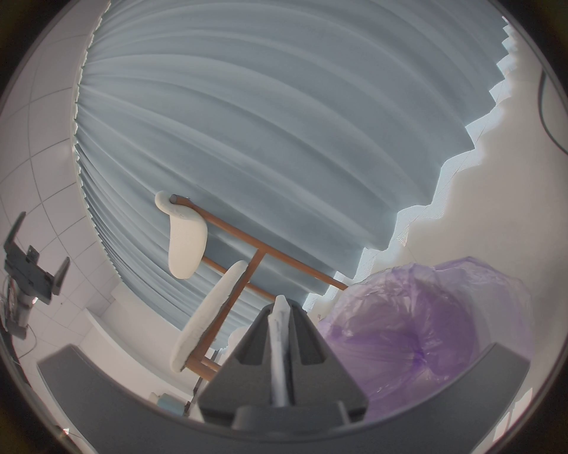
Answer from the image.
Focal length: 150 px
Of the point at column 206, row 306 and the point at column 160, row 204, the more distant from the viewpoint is the point at column 160, row 204.
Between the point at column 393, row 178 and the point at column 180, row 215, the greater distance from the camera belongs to the point at column 180, row 215.
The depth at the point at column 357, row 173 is 0.418 meters.
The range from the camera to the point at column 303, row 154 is 0.446 meters.
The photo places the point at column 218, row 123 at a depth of 0.415 meters.
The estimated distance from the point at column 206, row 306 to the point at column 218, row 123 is 0.537 meters.
